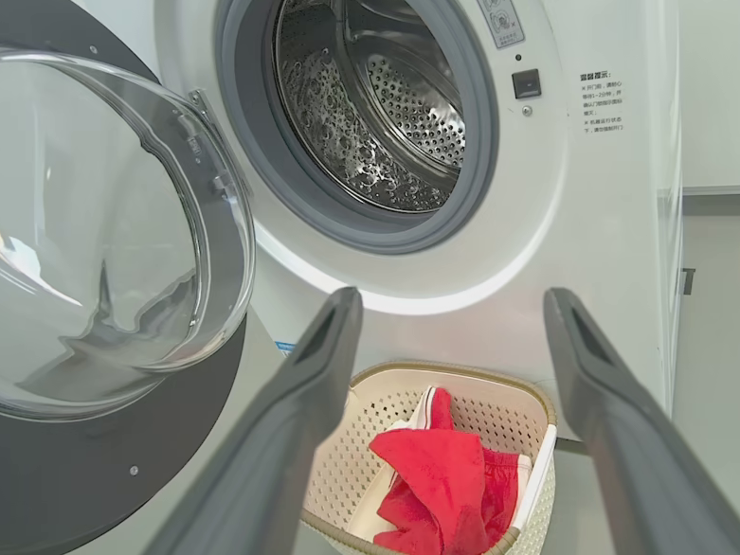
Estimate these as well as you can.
Q: Please estimate how far the surface at (462, 407) lies from the surface at (648, 217).
A: 340 mm.
Q: Please estimate how far the surface at (425, 536) lies from the surface at (507, 116).
A: 407 mm.
Q: Please estimate how far the surface at (247, 0) lies from the surface at (665, 352).
A: 551 mm.
